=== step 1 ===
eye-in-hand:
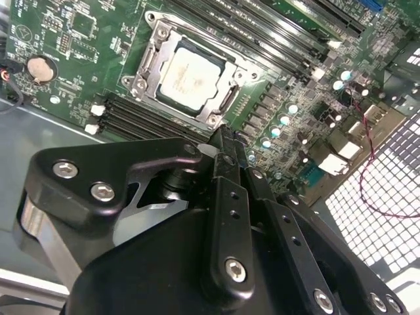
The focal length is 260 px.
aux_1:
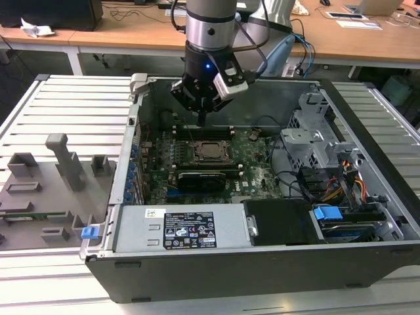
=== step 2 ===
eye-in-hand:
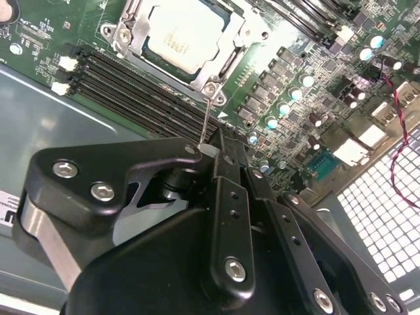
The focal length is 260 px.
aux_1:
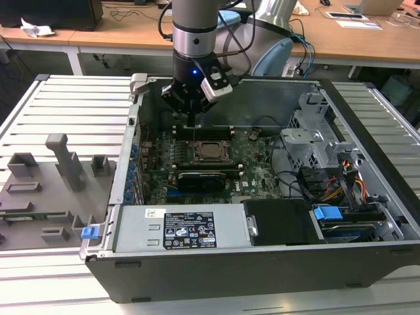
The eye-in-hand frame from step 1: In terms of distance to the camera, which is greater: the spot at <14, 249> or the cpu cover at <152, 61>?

cpu cover at <152, 61>

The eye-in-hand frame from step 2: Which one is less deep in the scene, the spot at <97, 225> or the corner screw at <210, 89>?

spot at <97, 225>

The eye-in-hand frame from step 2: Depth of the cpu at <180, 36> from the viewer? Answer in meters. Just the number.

0.173

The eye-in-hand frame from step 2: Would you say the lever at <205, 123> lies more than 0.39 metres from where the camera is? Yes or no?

no

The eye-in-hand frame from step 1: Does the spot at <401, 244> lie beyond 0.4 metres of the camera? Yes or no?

no

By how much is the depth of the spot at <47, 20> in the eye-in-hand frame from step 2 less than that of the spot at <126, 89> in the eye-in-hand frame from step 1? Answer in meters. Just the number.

0.052

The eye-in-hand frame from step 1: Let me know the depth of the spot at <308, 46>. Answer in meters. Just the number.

0.206

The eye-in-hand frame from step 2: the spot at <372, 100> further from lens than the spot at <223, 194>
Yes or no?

yes

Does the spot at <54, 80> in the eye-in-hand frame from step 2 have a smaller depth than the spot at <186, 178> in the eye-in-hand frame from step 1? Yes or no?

no

